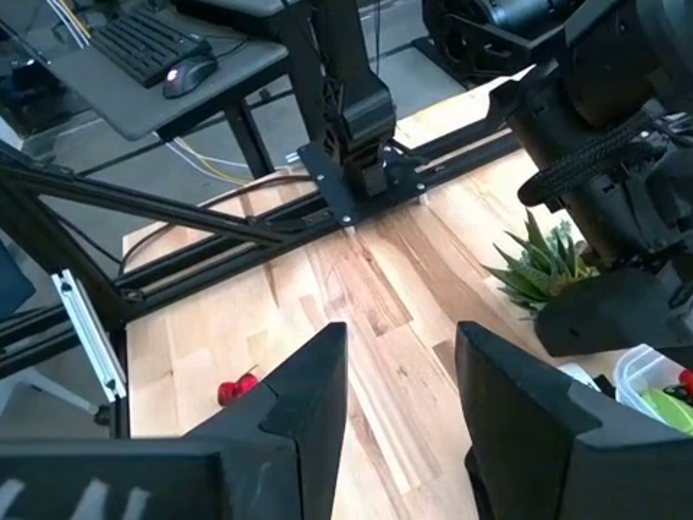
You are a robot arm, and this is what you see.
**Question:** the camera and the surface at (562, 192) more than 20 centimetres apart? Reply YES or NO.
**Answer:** YES

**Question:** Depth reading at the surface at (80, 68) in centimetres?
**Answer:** 114.0 centimetres

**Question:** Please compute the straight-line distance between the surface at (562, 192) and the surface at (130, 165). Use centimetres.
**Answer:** 286.7 centimetres

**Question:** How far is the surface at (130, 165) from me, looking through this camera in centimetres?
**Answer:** 274.2 centimetres

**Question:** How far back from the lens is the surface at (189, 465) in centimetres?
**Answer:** 3.6 centimetres

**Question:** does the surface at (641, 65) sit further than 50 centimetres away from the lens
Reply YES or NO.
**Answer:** NO

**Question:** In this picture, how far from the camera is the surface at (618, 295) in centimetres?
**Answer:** 27.1 centimetres

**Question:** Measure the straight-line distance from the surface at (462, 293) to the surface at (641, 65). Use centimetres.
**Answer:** 30.8 centimetres

